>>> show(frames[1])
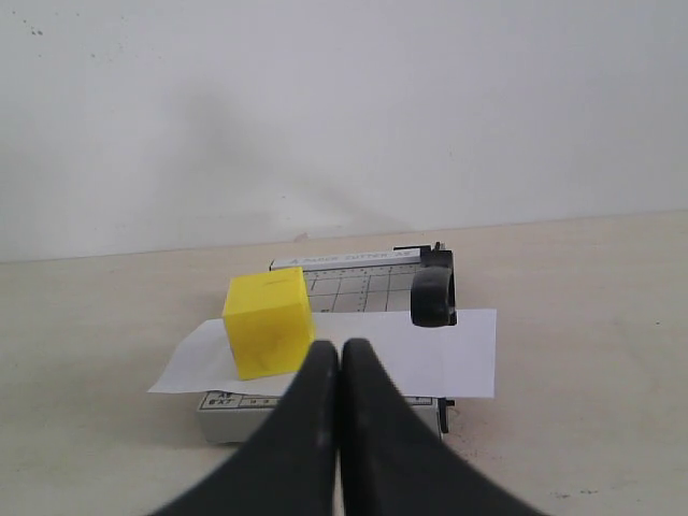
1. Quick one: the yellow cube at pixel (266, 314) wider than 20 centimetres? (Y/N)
N
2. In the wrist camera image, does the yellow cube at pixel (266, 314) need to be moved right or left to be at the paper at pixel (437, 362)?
right
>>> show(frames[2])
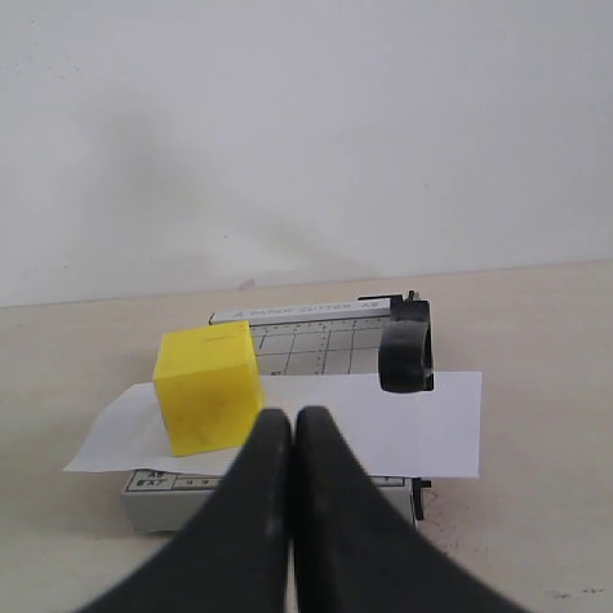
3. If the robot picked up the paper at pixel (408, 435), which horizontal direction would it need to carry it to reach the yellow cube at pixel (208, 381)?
left
